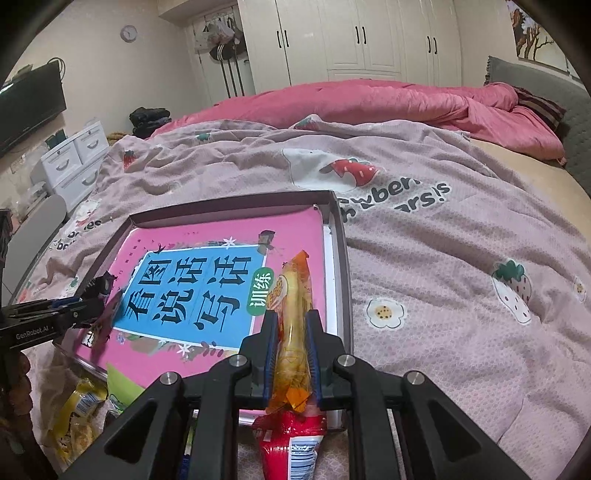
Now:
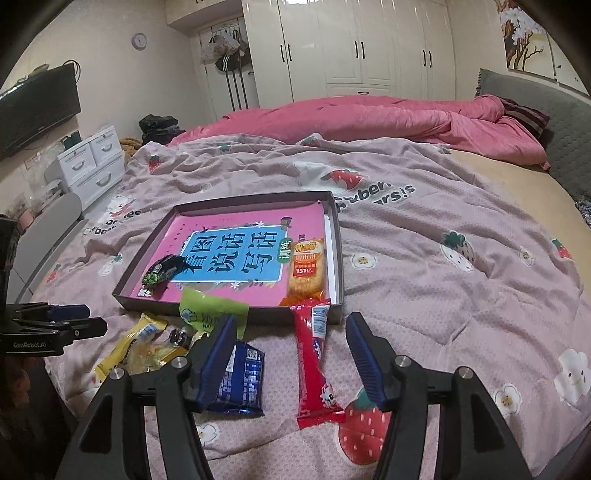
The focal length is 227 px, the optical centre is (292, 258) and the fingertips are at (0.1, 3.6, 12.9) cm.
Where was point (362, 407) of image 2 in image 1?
out of view
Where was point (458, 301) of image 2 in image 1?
[516, 381]
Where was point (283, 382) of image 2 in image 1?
out of view
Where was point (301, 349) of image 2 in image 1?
out of view
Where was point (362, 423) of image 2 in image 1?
out of view
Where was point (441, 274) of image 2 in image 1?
[499, 335]
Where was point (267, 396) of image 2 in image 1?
out of view
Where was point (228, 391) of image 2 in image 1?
out of view
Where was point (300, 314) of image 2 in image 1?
[268, 452]
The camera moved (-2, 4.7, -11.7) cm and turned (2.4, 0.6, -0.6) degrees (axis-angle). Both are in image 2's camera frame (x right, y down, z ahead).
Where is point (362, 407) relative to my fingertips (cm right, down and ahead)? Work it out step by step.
Same point in image 1: out of view, so can't triangulate
Estimated depth: about 14.6 cm
Right of the camera: about 5.5 cm
Down from the camera: about 11.8 cm
Offset = (right, down, depth) - fingertips = (5.5, 11.8, 14.6) - (0.1, 3.6, 12.9) = (5.4, 8.2, 1.7) cm
Would closing now pinch that exact spot? no
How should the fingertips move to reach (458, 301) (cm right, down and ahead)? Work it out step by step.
Same point in image 1: (516, 381)
Lens distortion: too large to triangulate
Estimated depth: about 19.6 cm
Right of the camera: about 18.0 cm
Down from the camera: about 4.7 cm
Offset = (right, down, depth) - fingertips = (18.0, 4.7, 19.6) - (0.1, 3.6, 12.9) = (17.9, 1.1, 6.7) cm
Would closing now pinch that exact spot? no
